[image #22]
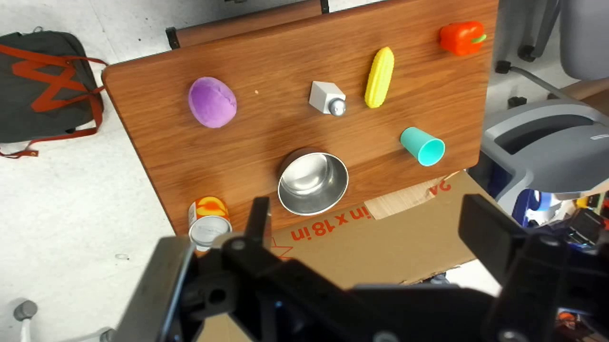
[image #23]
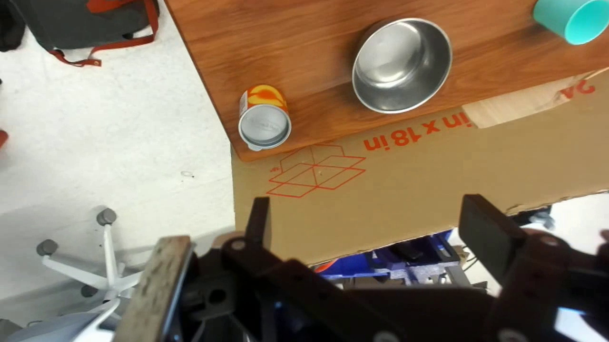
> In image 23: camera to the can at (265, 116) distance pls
430 millimeters
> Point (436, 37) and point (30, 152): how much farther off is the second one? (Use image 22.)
564 millimeters
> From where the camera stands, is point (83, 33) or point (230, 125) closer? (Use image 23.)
Point (230, 125)
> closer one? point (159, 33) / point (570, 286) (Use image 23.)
Point (570, 286)
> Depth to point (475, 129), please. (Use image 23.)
495 millimeters
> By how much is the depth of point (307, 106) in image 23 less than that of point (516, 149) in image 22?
549 millimeters
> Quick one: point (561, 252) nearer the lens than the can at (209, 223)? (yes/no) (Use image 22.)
Yes
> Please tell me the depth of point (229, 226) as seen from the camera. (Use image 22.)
546 millimeters
